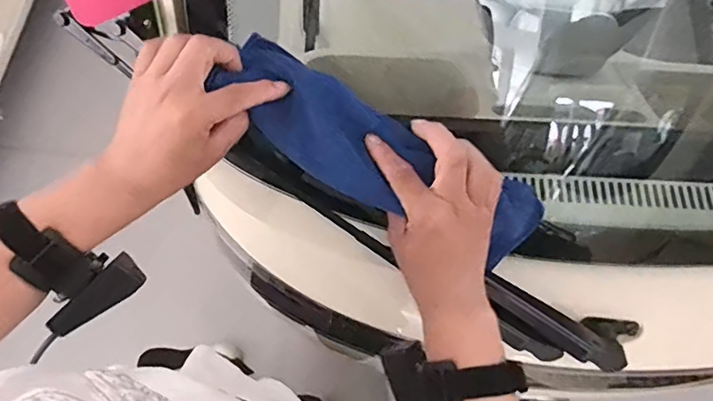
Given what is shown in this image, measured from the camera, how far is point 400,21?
52.89 inches

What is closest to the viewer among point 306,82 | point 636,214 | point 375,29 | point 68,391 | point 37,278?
point 68,391

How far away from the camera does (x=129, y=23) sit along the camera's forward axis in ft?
1.42

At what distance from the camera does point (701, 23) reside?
6.229 feet

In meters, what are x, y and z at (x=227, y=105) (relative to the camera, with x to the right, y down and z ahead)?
(-0.092, -0.067, 0.381)

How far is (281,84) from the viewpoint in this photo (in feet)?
1.34

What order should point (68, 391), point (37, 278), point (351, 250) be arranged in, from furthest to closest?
1. point (351, 250)
2. point (37, 278)
3. point (68, 391)

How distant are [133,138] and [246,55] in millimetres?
105

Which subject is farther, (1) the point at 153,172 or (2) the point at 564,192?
(2) the point at 564,192

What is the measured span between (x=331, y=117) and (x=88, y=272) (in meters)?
0.21

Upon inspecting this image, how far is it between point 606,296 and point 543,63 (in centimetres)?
36.1

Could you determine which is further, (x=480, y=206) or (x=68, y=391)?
(x=480, y=206)

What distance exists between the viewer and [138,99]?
0.38m

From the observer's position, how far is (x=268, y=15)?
1.39m

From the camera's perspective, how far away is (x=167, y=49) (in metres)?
0.38

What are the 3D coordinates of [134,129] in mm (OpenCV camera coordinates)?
(-157, -50, 378)

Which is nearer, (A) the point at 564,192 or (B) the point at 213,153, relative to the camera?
(B) the point at 213,153

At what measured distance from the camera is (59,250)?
1.198ft

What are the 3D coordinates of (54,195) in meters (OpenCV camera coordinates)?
(-0.209, -0.003, 0.368)

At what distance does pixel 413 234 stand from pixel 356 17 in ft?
3.54

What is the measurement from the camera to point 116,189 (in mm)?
380

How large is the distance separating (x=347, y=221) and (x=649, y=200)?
0.922ft

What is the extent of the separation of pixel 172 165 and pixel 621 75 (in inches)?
25.74
